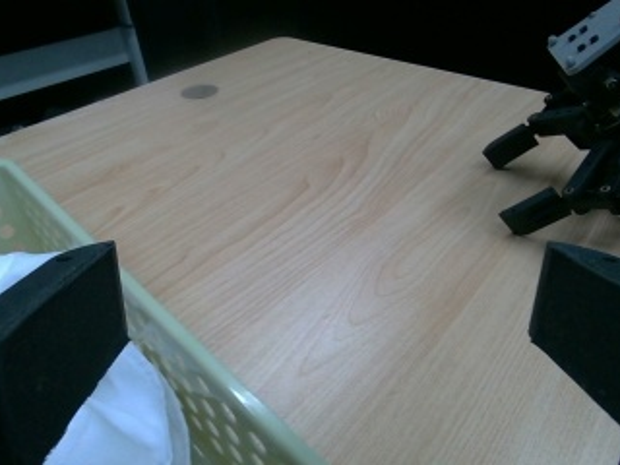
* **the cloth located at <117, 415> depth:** 6.4 inches
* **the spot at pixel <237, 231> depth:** 12.9 inches
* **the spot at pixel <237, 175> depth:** 15.4 inches
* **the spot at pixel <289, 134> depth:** 17.8 inches
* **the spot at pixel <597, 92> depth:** 11.0 inches
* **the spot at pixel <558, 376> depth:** 9.2 inches
